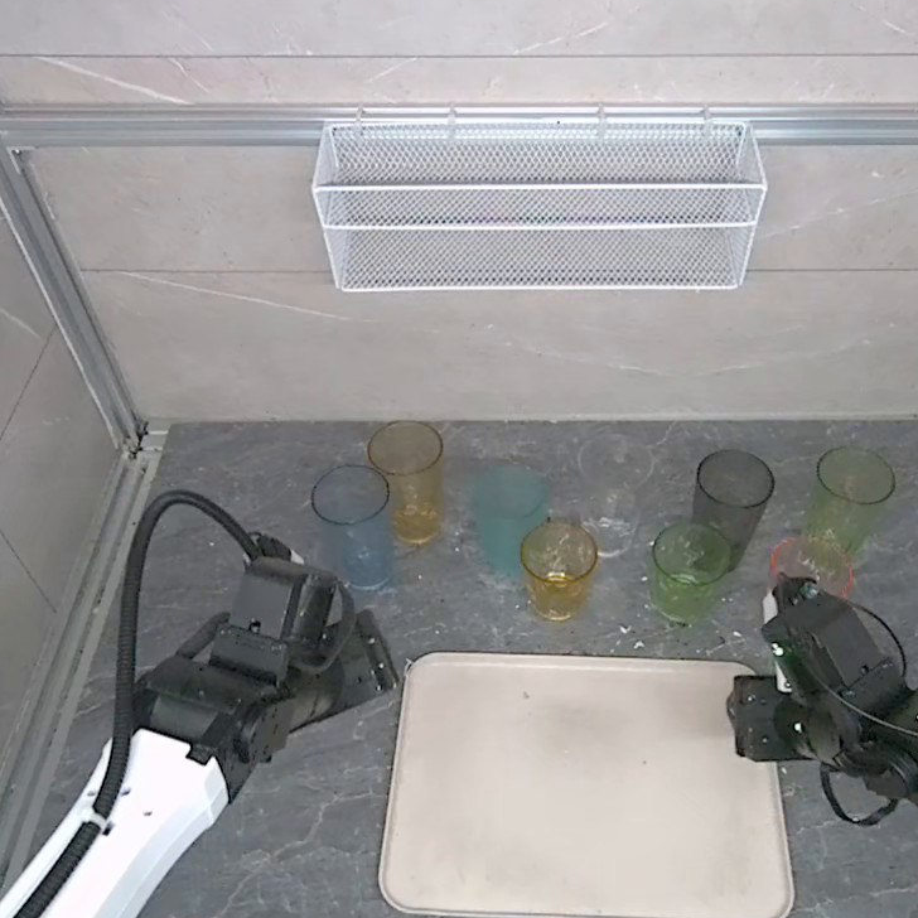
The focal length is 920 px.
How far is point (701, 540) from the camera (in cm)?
102.2
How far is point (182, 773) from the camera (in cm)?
50.5
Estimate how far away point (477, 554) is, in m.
1.095
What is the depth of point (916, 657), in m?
1.009
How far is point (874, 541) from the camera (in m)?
1.120
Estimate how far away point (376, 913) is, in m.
0.836
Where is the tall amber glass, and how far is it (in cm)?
(414, 470), 102.6 cm
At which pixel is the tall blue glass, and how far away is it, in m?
(358, 513), 0.955 m
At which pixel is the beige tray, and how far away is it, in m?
(534, 788), 0.937 m
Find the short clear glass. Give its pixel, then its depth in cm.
(612, 516), 110.1 cm
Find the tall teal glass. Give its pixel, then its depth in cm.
(508, 501), 104.7 cm
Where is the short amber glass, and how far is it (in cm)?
(557, 556), 105.4 cm
